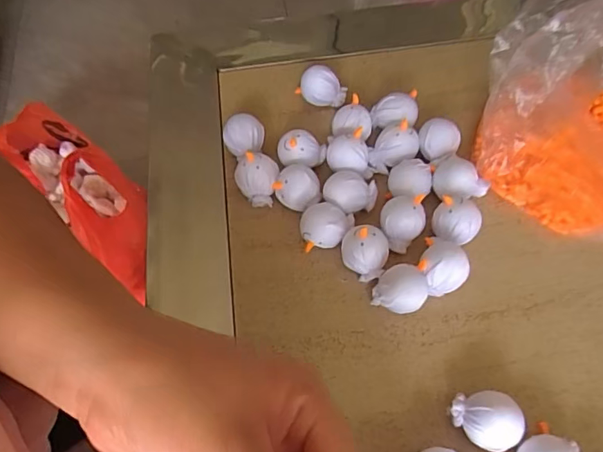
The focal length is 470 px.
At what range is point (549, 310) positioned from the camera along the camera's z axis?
256 mm

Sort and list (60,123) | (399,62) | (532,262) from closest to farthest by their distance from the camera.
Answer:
(532,262), (399,62), (60,123)

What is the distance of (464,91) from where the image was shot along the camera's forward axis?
0.337m

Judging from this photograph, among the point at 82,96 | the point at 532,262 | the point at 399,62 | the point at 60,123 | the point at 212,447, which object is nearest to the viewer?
the point at 212,447

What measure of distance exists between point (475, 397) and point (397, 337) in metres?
0.050

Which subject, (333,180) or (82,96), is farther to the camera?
(82,96)

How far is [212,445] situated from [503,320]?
0.586ft

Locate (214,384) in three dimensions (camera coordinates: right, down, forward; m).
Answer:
(-0.028, 0.052, 0.151)

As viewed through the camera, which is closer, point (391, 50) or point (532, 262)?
point (532, 262)

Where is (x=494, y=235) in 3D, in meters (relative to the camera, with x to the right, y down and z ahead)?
(0.115, 0.006, 0.279)

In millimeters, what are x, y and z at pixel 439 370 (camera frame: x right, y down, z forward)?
(73, 76, 242)

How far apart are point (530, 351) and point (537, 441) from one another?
0.052m

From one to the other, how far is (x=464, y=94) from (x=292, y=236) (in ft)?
0.535

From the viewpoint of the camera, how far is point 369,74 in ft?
1.185

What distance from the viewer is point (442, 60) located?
0.355 metres

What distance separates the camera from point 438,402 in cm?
23.3

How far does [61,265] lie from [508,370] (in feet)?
0.726

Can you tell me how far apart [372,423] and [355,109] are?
0.186 m

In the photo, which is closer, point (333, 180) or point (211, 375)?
point (211, 375)

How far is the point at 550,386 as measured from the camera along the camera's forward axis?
0.767 feet

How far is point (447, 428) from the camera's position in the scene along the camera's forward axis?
22.5 cm

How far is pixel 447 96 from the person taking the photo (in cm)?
33.9

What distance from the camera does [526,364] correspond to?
0.787 feet
